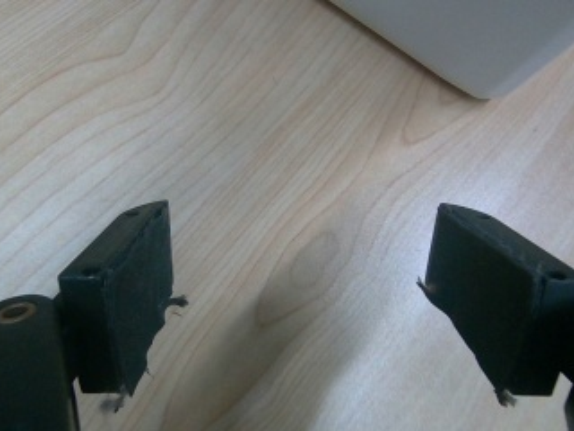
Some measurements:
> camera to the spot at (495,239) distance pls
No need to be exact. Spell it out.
eighty-two millimetres
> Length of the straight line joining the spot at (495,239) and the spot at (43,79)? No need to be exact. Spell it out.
one hundred seventy-four millimetres
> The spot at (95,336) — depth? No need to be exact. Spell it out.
sixty-seven millimetres
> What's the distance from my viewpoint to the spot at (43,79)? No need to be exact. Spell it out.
one hundred fifty-six millimetres
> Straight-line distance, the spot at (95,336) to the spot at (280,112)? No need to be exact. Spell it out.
one hundred twenty-two millimetres
